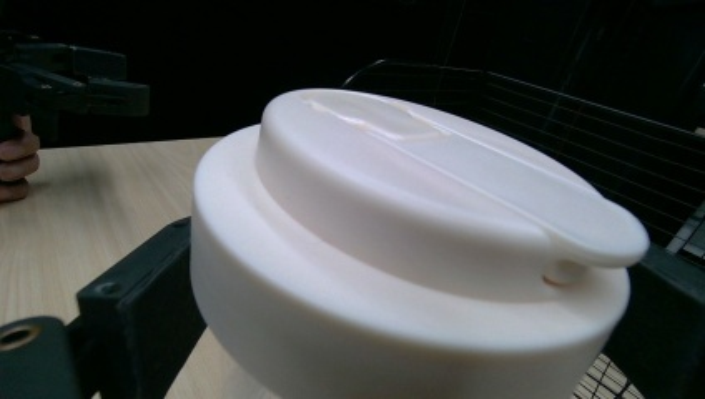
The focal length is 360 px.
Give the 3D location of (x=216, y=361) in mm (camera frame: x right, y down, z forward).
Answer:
(-81, 97, 215)

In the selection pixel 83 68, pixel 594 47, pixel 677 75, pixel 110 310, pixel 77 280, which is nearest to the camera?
pixel 110 310

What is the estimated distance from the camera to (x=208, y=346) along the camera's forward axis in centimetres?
22.2

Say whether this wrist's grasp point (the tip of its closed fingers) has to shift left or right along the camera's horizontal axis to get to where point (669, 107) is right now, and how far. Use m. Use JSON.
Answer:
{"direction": "right", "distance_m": 1.104}

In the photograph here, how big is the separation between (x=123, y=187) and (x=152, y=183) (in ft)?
0.083

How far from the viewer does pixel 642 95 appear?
4.347 ft

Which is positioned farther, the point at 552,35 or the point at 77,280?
the point at 552,35

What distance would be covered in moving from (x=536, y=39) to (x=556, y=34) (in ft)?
0.231

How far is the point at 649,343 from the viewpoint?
68mm

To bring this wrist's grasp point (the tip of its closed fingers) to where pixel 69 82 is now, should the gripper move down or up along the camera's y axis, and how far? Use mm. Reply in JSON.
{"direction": "up", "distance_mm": 89}

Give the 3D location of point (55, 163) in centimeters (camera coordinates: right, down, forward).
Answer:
(-30.3, -3.6, 36.7)

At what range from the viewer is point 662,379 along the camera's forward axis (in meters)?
0.066

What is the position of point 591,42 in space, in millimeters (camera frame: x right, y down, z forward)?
(968, -636, 1452)

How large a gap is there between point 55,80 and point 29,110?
27 mm

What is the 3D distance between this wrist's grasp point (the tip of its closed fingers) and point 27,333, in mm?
83

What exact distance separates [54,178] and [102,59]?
0.123 metres

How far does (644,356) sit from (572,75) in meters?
1.785

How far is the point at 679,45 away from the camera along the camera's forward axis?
48.57 inches

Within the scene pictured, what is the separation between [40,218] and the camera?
292 mm

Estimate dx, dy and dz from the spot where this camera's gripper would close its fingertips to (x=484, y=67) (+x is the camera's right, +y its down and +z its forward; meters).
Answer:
(0.542, -0.555, 1.384)

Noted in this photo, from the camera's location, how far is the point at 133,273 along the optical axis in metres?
0.064

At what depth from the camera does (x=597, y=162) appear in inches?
58.72

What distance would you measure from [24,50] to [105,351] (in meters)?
0.342

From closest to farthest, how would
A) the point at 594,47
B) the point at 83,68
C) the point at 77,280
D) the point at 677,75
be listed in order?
the point at 77,280 → the point at 83,68 → the point at 677,75 → the point at 594,47

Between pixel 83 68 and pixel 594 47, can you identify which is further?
pixel 594 47

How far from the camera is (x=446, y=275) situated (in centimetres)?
5.2

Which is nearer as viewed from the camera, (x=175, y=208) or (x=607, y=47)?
(x=175, y=208)
